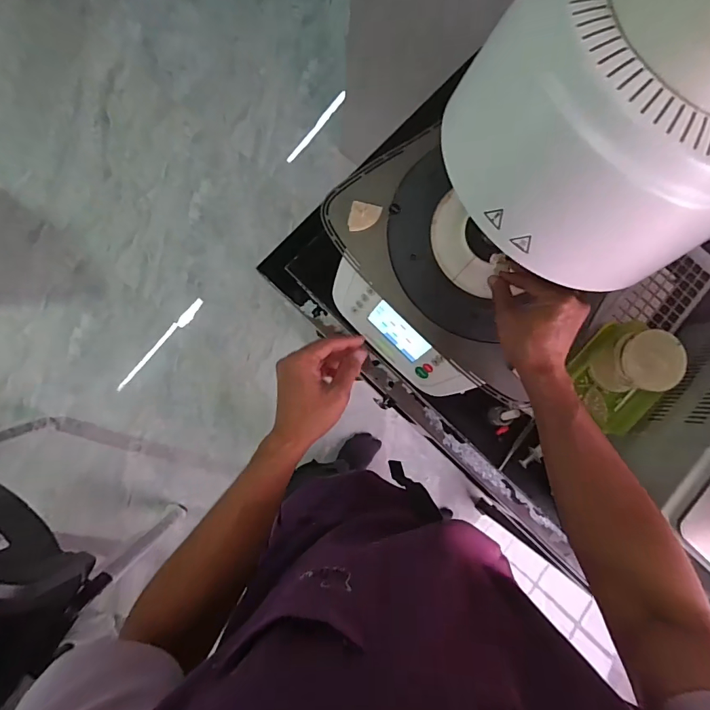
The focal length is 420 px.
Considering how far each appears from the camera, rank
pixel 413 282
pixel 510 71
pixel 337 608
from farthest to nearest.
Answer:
1. pixel 413 282
2. pixel 510 71
3. pixel 337 608

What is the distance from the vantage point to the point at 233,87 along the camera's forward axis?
1426mm

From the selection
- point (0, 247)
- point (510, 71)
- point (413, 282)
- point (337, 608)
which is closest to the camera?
point (337, 608)

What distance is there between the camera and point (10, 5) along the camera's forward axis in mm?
1350

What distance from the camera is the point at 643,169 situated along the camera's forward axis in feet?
0.944

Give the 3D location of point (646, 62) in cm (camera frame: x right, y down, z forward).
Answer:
(19.2, -19.2, 27.7)

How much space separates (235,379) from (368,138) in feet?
2.786

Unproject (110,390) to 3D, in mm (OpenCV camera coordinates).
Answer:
(-796, 116, 1371)

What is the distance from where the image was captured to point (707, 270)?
2.094 ft

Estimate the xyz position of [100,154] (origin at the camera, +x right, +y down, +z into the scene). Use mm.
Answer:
(-838, -661, 1385)

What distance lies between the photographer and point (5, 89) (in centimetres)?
137.3

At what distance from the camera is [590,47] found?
0.278 meters

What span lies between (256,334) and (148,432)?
1.551 feet

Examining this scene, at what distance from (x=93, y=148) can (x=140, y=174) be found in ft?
0.548

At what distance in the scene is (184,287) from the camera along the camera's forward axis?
4.590ft

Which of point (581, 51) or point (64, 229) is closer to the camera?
point (581, 51)

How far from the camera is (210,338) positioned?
1.408m

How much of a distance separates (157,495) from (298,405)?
115.7 cm

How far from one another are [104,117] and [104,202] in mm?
285

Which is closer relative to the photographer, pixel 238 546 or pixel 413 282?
pixel 238 546

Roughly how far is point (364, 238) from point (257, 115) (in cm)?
118.5

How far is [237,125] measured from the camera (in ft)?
4.732
